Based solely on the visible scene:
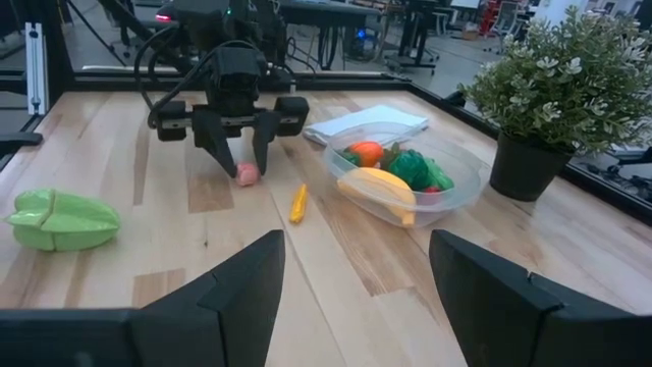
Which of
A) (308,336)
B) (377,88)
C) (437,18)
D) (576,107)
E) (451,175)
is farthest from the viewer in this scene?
(437,18)

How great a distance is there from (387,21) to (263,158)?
4.771 m

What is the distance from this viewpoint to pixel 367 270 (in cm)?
29.6

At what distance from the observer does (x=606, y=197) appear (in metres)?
0.465

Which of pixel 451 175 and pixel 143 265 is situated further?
pixel 451 175

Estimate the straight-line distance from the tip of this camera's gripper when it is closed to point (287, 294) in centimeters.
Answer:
17.3

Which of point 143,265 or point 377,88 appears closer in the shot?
point 143,265

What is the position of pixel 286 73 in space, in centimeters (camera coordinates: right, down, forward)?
(-8.6, -24.6, 72.0)

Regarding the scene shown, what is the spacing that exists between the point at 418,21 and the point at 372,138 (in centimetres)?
460.5

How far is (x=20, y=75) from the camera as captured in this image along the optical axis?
0.552 m

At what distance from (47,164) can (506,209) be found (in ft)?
1.801

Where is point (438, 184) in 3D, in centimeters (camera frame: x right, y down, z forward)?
(12.8, -0.4, 37.8)

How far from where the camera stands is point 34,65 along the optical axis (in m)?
0.496

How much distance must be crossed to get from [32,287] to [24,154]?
0.235 meters

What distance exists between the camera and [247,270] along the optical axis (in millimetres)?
75

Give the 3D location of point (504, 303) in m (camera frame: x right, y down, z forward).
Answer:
(0.037, 0.024, 0.068)

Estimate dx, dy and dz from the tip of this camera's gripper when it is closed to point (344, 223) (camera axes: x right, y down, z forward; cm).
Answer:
(0.9, 2.0, 23.9)

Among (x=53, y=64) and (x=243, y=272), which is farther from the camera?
(x=53, y=64)

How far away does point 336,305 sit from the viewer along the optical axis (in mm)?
260

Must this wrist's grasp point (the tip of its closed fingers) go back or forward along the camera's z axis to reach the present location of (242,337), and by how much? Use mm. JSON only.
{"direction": "back", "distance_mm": 41}

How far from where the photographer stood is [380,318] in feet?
0.837

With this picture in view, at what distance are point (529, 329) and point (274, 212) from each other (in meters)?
0.302

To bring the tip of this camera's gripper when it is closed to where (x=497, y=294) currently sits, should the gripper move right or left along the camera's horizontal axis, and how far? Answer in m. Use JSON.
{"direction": "right", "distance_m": 0.026}

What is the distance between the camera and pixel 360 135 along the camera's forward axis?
444 millimetres

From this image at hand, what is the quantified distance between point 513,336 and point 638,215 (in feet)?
1.727

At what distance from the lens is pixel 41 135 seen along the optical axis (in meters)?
0.420

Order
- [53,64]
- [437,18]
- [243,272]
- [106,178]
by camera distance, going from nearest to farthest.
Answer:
[243,272] < [106,178] < [53,64] < [437,18]
